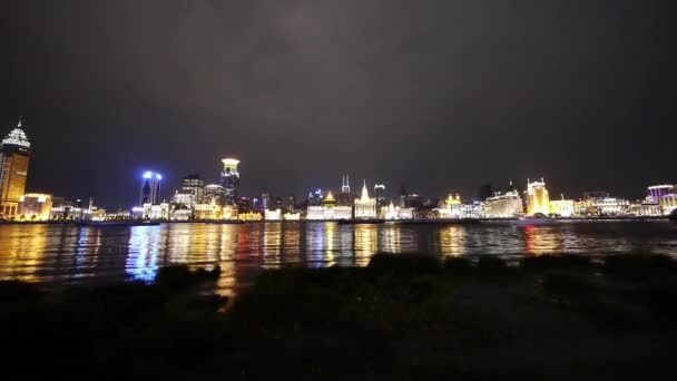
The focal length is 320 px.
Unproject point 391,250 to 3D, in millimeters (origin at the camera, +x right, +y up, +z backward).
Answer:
(6374, -7179, -38688)

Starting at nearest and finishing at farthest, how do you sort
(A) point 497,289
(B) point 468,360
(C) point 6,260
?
(B) point 468,360 → (A) point 497,289 → (C) point 6,260

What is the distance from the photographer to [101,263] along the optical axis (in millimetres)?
27328

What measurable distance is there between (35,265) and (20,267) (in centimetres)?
133

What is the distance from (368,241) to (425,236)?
2075cm

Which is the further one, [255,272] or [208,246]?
[208,246]

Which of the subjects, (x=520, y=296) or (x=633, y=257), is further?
(x=633, y=257)

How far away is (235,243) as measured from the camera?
49.4m

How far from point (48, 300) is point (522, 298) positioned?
66.0 ft

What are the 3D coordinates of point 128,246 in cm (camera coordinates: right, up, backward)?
(-2895, -776, -4428)

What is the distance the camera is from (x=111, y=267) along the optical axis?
81.0 ft

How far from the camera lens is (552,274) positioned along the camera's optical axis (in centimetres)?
1639

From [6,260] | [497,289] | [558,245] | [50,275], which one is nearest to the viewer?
[497,289]

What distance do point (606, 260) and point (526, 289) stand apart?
11.9 meters

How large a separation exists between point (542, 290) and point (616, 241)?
43.6m

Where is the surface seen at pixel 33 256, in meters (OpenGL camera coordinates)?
(-29.41, -6.40, -31.00)

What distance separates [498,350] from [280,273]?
9.65 meters

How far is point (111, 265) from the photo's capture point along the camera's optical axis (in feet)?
85.1

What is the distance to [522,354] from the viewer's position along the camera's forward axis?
8281 millimetres

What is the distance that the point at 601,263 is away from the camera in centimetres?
2284

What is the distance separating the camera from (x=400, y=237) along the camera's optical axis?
216 ft

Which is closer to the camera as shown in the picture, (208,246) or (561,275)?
(561,275)

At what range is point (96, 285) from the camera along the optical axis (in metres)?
17.6
